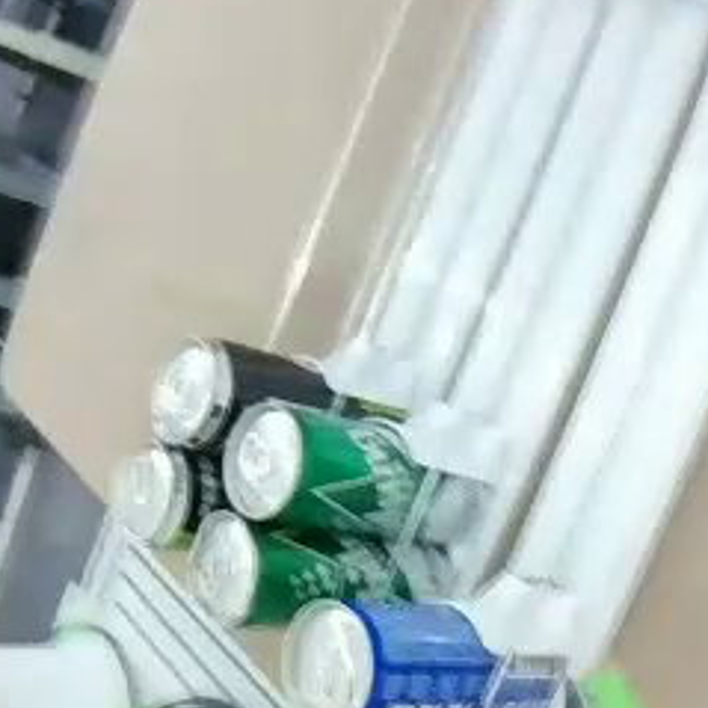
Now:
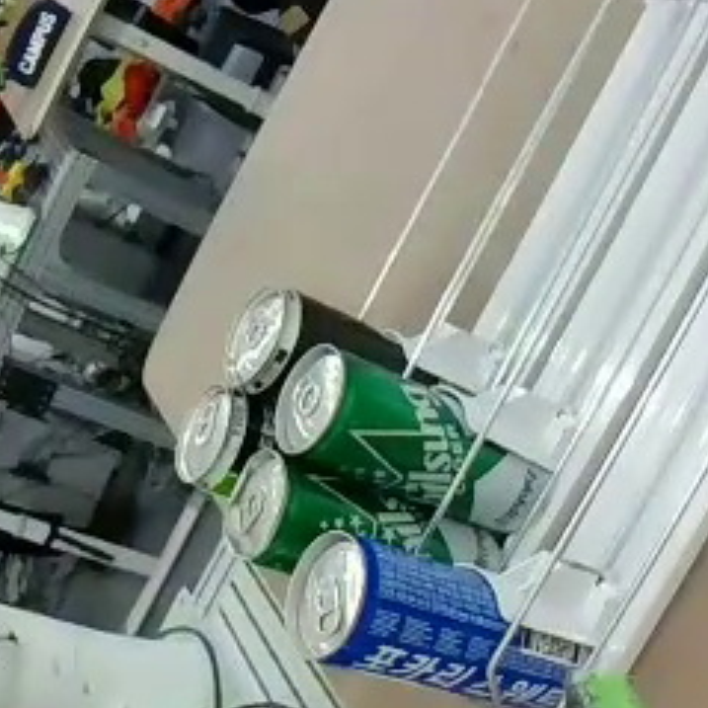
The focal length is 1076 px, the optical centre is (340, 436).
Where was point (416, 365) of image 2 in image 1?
[344, 395]
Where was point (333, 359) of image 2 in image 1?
[279, 417]
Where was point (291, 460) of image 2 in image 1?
[255, 524]
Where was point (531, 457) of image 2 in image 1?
[470, 474]
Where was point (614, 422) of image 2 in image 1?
[549, 434]
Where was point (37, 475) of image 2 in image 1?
out of view
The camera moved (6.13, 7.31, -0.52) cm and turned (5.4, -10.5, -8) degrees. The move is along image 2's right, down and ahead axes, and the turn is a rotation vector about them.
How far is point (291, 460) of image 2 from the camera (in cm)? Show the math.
Match in image 1: (255, 524)
Lens distortion: small
With the camera's turn undone = (255, 524) rotated by (-5.4, 10.5, 8) degrees = (434, 628)
Shift in y = 628 - 460 = 168 px
Pixels from centre = 628 - 436 = 192 px
Depth = (focal length * move down - pixels from centre * move ahead) / shift = (1076 * 7.31 - 192 * (-0.52)) / 168 = (7865.56 - (-99.84)) / 168 = 7965.4 / 168 = 47.4 cm
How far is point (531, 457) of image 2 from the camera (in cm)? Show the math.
Match in image 1: (470, 474)
Lens distortion: small
With the camera's turn undone = (470, 474) rotated by (-5.4, 10.5, 8) degrees = (664, 613)
Shift in y = 613 - 457 = 156 px
Pixels from centre = 613 - 436 = 177 px
Depth = (focal length * move down - pixels from centre * move ahead) / shift = (1076 * 7.31 - 177 * (-0.52)) / 156 = (7865.56 - (-92.04)) / 156 = 7957.6 / 156 = 51.0 cm
